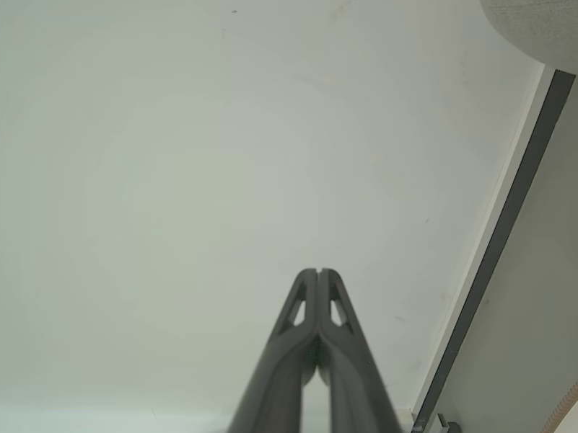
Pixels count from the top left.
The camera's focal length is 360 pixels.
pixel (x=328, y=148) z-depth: 67.5 cm
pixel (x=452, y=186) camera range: 70.0 cm
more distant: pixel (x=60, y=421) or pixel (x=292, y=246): pixel (x=60, y=421)
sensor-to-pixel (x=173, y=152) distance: 68.7 cm
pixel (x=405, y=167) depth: 68.7 cm
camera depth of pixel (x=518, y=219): 72.2 cm
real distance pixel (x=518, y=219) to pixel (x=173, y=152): 71.6 cm
